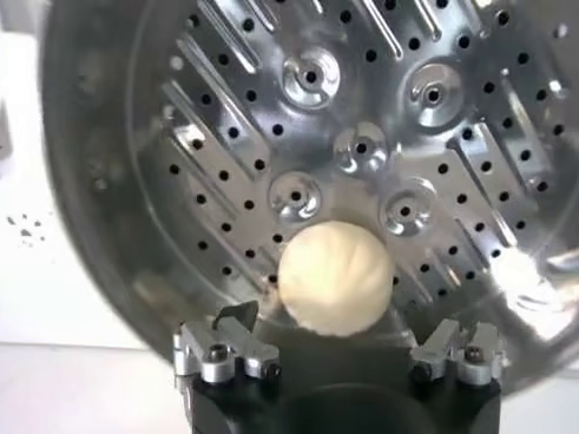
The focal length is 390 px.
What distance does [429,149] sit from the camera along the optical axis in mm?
235

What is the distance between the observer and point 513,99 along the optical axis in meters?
0.221

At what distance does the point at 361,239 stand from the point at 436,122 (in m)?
0.085

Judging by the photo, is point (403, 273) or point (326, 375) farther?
point (403, 273)

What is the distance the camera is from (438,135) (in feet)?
0.758

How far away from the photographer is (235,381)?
146 mm

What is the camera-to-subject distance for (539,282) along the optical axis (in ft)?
0.780

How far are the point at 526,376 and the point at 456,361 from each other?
0.101 metres

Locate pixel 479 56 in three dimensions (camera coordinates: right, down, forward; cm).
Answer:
(10.9, -9.2, 21.4)

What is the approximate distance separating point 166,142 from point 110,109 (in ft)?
0.134

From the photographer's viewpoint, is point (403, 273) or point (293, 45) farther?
point (403, 273)

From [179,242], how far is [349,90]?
0.145m

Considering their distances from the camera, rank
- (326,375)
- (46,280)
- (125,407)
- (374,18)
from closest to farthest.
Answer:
(326,375) → (374,18) → (125,407) → (46,280)

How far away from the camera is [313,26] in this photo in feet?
0.705

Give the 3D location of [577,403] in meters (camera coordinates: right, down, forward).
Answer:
(0.338, 0.219, 0.426)

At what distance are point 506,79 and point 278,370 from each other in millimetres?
203

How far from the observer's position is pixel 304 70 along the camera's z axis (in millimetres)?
223

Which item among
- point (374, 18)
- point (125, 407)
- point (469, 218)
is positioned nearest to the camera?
point (374, 18)

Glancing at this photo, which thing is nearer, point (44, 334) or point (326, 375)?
point (326, 375)

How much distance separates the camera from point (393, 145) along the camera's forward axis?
0.772 feet

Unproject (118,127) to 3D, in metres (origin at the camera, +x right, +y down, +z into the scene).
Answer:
(-0.093, -0.048, 0.216)

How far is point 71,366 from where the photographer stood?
451 millimetres

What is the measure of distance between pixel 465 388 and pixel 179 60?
21.8 cm
